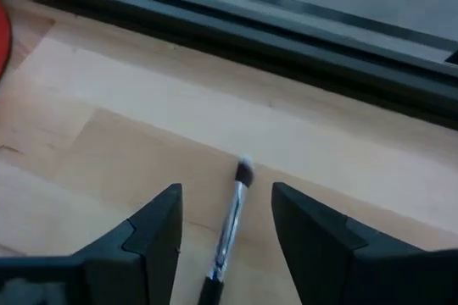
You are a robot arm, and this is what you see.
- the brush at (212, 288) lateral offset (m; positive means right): -0.008
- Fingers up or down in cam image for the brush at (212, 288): down
